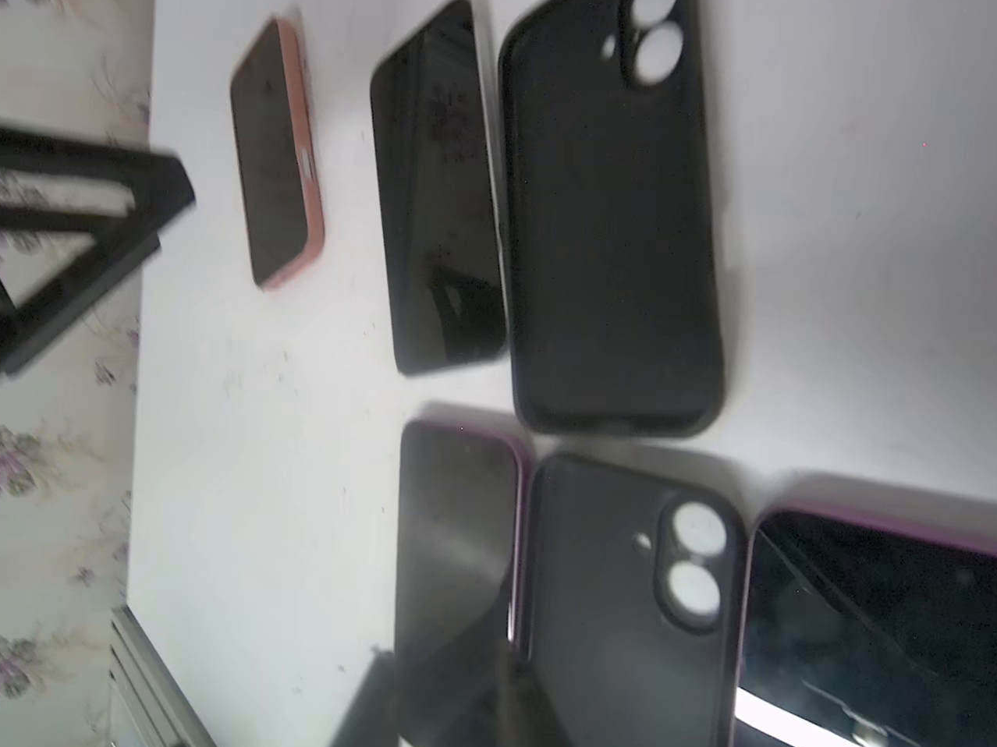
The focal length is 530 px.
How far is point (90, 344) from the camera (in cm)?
57.4
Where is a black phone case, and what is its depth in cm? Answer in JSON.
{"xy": [615, 339], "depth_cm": 18.1}
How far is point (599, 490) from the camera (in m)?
0.18
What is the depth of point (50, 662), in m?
0.59
